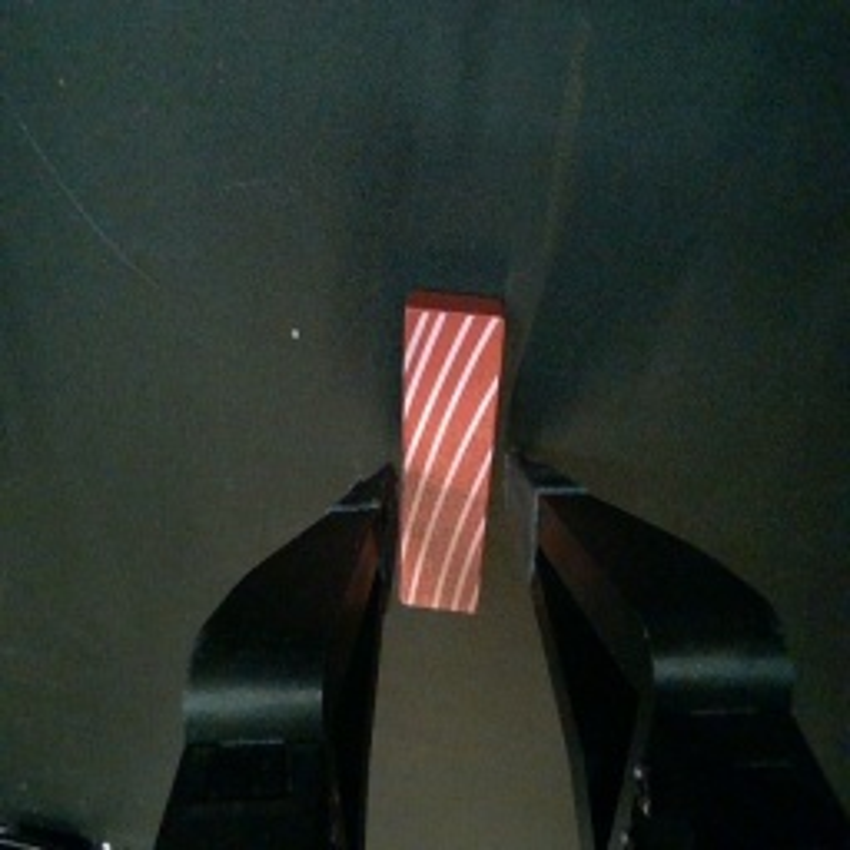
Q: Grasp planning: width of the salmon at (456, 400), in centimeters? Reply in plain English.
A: The estimated width of the salmon at (456, 400) is 2.2 centimeters.
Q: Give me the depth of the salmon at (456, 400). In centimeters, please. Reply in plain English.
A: The distance between the lens and the salmon at (456, 400) is 12.6 centimeters.
